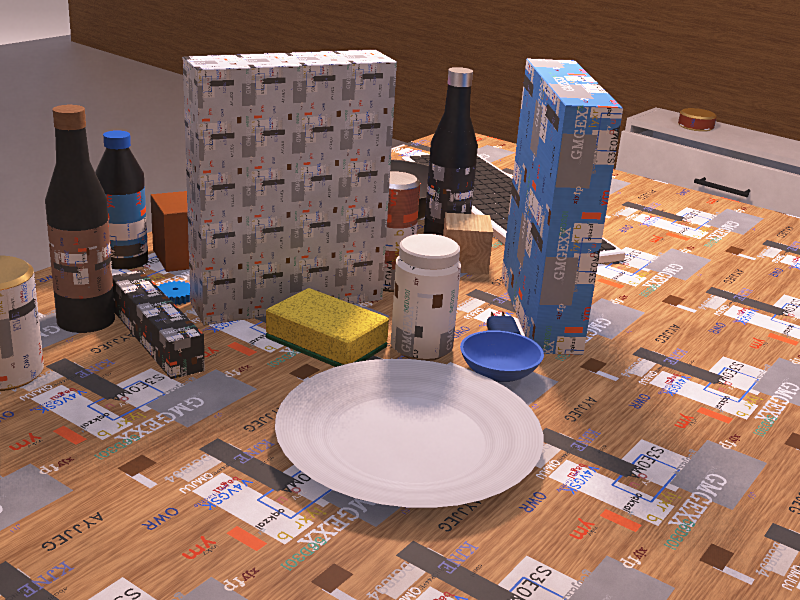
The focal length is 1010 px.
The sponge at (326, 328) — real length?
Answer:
close to 4.9 in
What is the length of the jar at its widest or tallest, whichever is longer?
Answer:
I'd say 5.1 in.
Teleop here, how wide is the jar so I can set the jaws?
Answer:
It's about 2.6 in across.
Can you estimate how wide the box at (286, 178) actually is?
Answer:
About 8.5 in.
